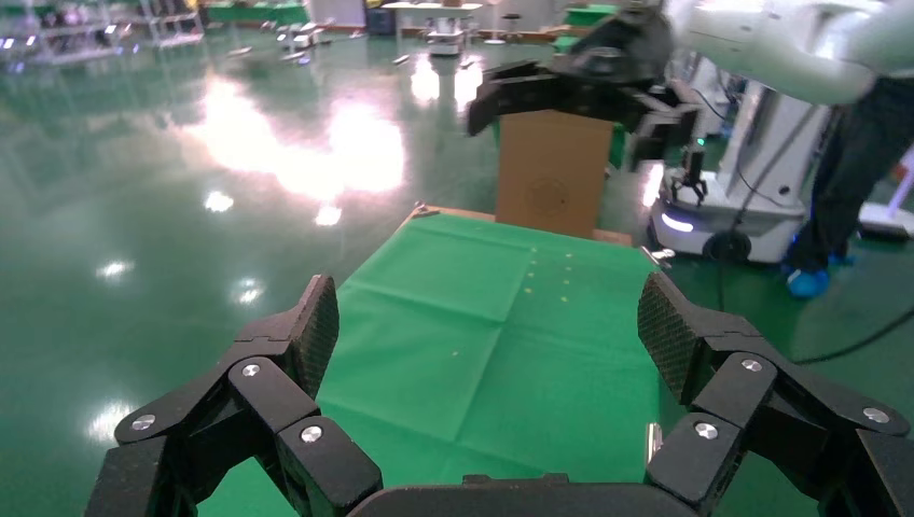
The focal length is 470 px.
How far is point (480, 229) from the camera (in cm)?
114.5
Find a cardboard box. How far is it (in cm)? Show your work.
Pixel: (552, 179)
Endpoints: (498, 163), (603, 179)
Apparent size = sqrt((603 - 498)**2 + (179 - 163)**2) = 106 px
True size ~ 41.5 cm
Distance from the camera = focal length * true size / apparent size = 470 * 41.5 / 106 = 184.0 cm
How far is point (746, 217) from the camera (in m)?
2.274
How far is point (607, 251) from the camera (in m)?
1.085
